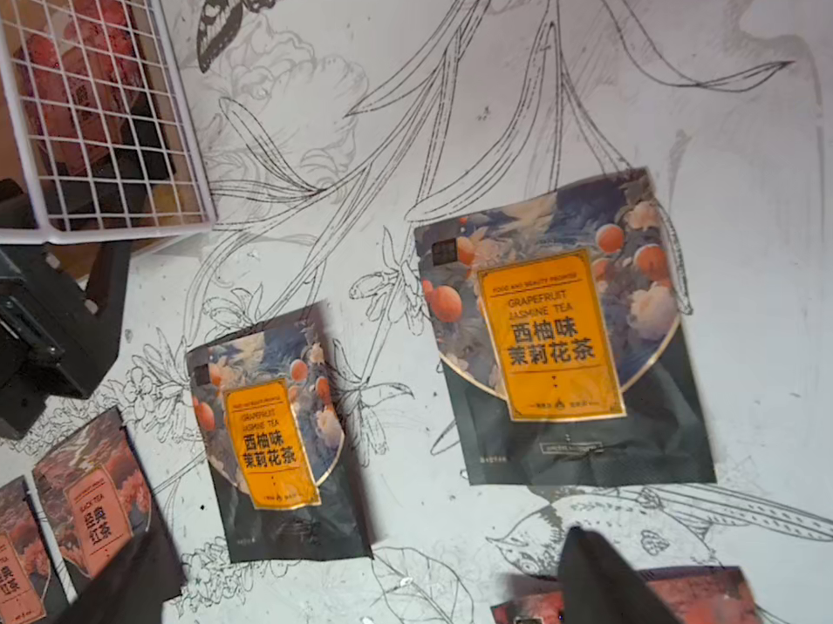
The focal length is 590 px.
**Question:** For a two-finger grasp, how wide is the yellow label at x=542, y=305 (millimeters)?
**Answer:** Close to 36 mm.

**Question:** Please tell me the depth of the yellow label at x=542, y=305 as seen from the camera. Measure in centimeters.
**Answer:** It's about 19.5 cm away.

